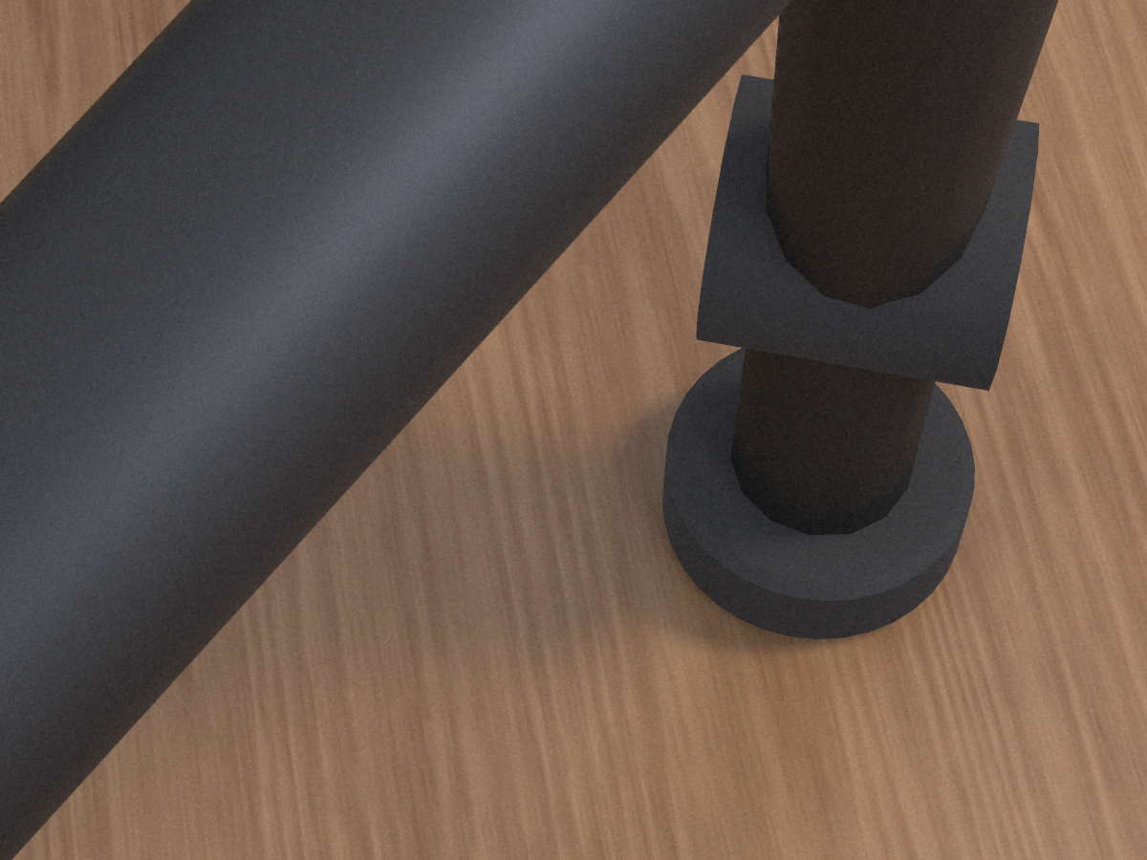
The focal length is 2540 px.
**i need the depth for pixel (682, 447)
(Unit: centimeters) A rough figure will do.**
81 cm

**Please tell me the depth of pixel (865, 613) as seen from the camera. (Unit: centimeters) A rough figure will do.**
80 cm

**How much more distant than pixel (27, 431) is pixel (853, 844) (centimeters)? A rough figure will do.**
48 cm

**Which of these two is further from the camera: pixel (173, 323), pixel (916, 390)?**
Pixel (916, 390)

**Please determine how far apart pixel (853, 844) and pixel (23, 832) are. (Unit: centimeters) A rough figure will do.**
49 cm

